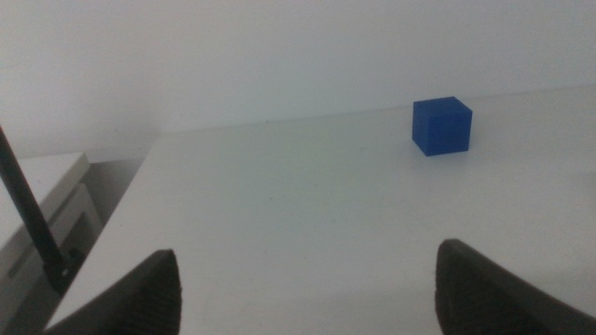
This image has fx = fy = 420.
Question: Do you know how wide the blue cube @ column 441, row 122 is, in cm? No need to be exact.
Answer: 7 cm

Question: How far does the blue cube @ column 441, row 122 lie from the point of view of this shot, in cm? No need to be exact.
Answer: 49 cm

